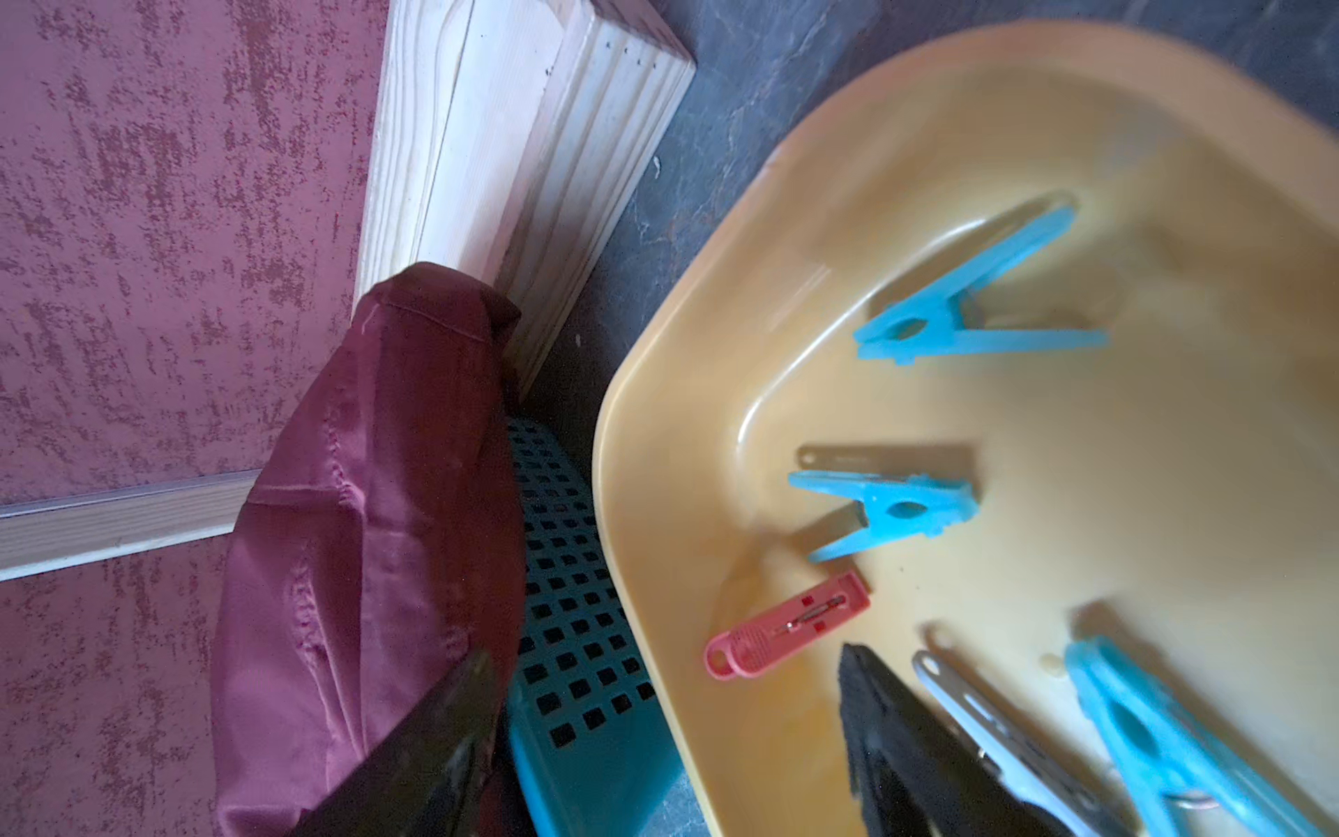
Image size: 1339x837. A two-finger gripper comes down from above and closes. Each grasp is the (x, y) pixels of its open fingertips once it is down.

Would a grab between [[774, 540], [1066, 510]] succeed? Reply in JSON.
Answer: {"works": false, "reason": "blocked"}

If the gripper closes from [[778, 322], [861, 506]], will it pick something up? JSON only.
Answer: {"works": false, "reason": "finger_hits_object"}

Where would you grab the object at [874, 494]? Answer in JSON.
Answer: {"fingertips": [[836, 398], [923, 610]]}

